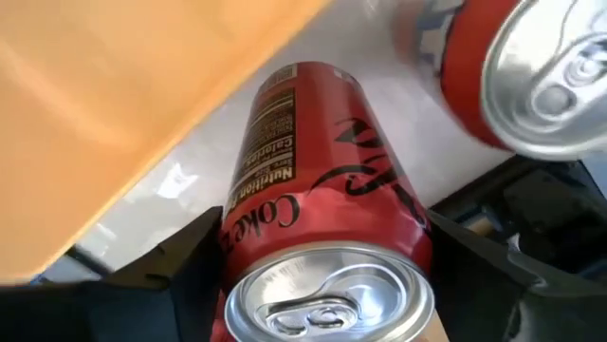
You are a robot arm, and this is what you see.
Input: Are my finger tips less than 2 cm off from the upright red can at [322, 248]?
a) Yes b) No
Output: b) No
